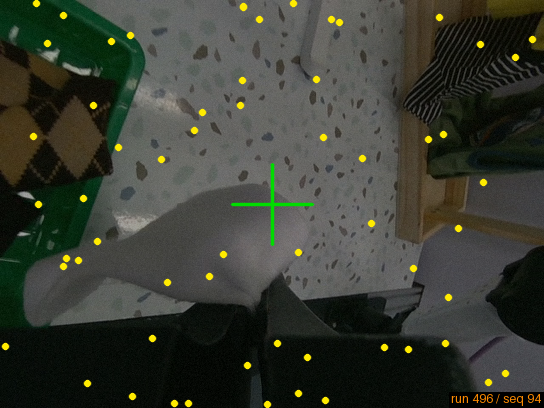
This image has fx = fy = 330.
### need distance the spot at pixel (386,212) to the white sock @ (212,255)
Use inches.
24.3

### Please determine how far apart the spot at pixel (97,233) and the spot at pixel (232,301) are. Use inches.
10.9

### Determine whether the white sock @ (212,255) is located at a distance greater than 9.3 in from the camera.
Nope

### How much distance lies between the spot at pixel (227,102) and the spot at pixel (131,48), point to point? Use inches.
5.6

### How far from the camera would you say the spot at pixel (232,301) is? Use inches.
3.6

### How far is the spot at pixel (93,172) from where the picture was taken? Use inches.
9.1

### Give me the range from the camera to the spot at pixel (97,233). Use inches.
12.5

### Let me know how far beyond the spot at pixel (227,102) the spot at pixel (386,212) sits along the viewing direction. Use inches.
11.3

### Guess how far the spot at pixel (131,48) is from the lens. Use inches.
9.7

